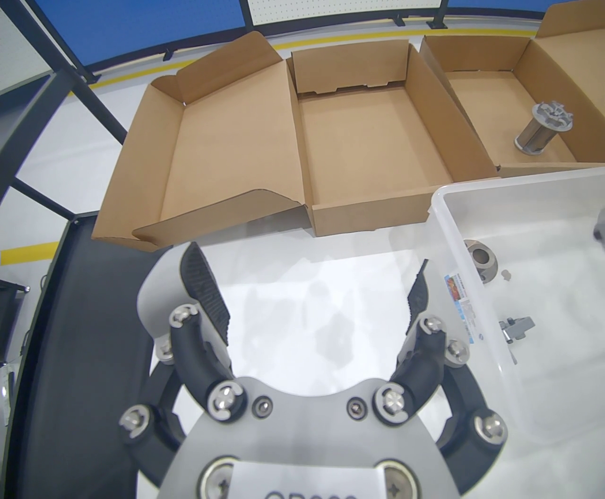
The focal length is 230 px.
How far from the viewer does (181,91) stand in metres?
0.378

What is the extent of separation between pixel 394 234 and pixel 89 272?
0.632 metres

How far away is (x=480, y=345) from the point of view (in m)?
0.160

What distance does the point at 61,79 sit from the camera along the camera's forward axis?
27.1 cm

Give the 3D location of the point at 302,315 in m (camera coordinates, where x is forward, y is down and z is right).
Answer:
(0.257, 0.072, 0.005)

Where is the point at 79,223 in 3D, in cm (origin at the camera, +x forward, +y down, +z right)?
(56.4, -7.4, -57.5)

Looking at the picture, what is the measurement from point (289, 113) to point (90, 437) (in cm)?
58.8

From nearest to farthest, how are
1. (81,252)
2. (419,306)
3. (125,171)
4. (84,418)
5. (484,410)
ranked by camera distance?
1. (484,410)
2. (419,306)
3. (125,171)
4. (84,418)
5. (81,252)

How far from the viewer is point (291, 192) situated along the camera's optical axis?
0.820 feet

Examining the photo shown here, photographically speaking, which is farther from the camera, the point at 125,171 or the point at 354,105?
the point at 354,105

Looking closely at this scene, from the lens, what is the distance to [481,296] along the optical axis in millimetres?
160

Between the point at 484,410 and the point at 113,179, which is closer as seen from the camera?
the point at 484,410

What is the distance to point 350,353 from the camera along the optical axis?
0.774 feet

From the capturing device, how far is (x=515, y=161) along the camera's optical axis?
311 millimetres

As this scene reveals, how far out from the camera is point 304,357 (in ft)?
0.786

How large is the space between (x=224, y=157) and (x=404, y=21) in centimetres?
167.8

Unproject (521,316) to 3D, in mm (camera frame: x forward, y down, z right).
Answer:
(234, 72, 247)

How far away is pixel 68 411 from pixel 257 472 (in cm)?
55.4

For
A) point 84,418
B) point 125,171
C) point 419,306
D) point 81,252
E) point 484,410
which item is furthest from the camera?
point 81,252

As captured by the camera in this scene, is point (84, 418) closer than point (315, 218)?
No

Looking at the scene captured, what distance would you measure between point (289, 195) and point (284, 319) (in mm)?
139

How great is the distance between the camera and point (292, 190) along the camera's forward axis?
25.0 cm

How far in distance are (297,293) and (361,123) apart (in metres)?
0.292
